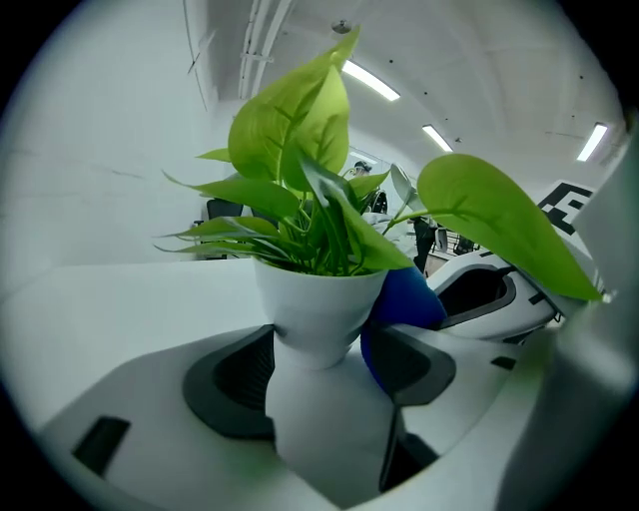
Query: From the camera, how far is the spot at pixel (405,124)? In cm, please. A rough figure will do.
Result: ~269 cm
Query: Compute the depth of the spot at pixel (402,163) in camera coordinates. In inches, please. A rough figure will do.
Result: ~136 in
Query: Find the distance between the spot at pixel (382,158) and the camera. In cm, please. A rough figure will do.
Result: ~311 cm
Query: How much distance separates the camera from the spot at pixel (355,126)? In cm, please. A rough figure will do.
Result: ~256 cm
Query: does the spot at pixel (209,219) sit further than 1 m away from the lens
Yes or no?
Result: yes
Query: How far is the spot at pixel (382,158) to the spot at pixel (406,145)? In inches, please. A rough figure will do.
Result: ~46 in
